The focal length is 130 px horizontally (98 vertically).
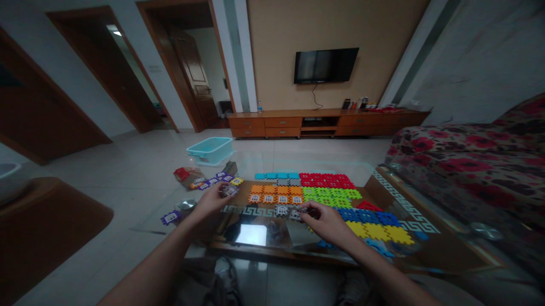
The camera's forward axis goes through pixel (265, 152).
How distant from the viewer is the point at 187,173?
1182 millimetres

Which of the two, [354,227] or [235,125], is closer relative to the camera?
[354,227]

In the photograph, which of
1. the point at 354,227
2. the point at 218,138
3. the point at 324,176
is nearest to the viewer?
the point at 354,227

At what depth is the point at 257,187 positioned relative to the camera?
56.7 cm

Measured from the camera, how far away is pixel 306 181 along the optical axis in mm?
596

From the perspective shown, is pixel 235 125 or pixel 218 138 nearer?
pixel 218 138

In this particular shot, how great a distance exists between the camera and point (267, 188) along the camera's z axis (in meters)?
0.56

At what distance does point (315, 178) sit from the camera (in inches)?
24.15

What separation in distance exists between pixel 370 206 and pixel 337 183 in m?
0.14

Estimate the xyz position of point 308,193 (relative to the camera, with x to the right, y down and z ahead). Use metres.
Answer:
(0.172, 0.218, 0.525)

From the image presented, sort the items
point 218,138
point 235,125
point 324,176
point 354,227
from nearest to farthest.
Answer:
1. point 354,227
2. point 324,176
3. point 218,138
4. point 235,125

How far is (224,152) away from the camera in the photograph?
79.6 cm

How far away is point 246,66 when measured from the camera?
1700 mm

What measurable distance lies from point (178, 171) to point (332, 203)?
1342 mm

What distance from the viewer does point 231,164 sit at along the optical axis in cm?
91.9

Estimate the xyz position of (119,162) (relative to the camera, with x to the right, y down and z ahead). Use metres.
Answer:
(-2.101, 0.191, 1.898)

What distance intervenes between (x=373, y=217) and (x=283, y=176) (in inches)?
14.10

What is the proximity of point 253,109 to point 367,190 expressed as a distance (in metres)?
1.99

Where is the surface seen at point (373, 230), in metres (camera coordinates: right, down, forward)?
(0.314, 0.300, 0.382)

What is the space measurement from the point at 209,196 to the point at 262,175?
31.5 cm

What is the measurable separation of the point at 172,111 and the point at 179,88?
1.944 feet

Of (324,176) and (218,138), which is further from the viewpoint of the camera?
(218,138)

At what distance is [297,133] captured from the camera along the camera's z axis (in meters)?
1.96
